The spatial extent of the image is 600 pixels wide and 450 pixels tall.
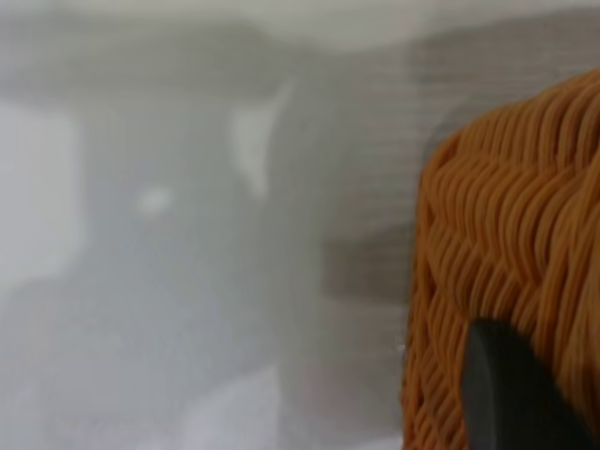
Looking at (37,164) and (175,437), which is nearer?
(37,164)

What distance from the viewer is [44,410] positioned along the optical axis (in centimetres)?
19.1

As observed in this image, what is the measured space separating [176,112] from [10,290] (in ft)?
0.251

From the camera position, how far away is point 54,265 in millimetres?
185

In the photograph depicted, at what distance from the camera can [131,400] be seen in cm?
20.0

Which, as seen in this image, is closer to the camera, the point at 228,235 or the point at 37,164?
the point at 37,164

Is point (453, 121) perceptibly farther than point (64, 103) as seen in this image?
Yes

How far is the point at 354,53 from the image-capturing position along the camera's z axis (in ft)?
0.673

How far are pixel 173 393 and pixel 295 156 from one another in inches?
3.72

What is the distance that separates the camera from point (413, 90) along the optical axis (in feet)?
0.701

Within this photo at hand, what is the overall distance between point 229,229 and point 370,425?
0.328 feet

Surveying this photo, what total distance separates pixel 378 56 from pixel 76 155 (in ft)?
0.357

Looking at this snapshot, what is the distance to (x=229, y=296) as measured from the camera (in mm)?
205

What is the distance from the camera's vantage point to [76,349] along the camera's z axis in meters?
0.191

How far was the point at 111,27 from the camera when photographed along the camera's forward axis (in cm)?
17.9

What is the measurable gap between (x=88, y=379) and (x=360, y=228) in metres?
0.109

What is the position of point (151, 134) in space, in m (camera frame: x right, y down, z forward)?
(-0.050, -0.032, 0.188)

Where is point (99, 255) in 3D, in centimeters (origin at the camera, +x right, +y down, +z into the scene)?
(-6.7, 0.8, 18.9)

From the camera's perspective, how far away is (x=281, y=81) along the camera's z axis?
0.199 metres

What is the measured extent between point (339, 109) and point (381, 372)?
0.105m

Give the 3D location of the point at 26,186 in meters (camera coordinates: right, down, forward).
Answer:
(-0.086, -0.014, 0.179)
